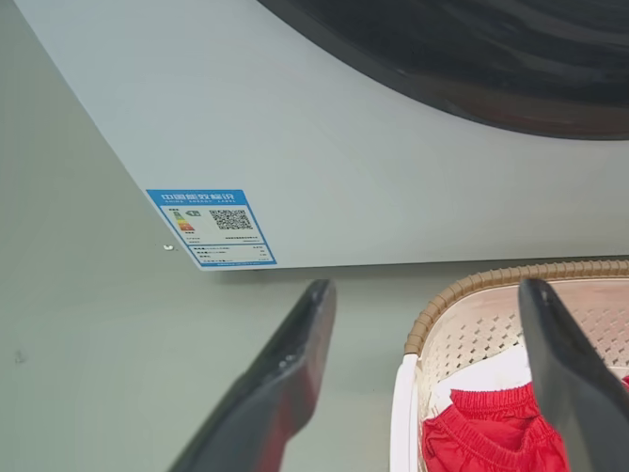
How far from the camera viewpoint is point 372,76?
0.24 m

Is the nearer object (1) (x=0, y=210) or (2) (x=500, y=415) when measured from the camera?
(2) (x=500, y=415)

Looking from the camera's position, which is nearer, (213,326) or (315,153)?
(315,153)

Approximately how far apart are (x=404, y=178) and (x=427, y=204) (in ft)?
0.11

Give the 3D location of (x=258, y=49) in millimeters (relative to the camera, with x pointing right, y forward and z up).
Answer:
(-27, 265, 99)

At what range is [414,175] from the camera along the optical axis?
0.33 metres

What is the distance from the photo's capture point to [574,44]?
20.4 centimetres

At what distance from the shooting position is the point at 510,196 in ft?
1.11

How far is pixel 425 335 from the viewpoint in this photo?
27.1cm

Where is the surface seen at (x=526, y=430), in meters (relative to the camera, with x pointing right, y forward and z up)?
(0.153, 0.300, -0.143)

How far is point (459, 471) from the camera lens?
29.3 cm

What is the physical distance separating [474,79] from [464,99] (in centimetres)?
1.2

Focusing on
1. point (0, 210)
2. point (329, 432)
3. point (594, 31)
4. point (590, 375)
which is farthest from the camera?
point (0, 210)

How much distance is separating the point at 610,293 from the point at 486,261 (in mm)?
165

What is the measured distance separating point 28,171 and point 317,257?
396 millimetres

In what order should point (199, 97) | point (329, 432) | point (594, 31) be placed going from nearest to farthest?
point (594, 31) → point (199, 97) → point (329, 432)

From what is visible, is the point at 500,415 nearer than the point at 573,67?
No

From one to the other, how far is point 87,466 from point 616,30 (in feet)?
1.59

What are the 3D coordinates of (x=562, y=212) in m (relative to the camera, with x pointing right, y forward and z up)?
(0.204, 0.347, 0.022)

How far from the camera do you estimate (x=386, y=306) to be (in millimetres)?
449

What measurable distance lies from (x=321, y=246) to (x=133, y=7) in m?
0.22

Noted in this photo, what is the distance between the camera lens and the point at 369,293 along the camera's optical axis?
1.514ft

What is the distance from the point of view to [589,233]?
36.7cm
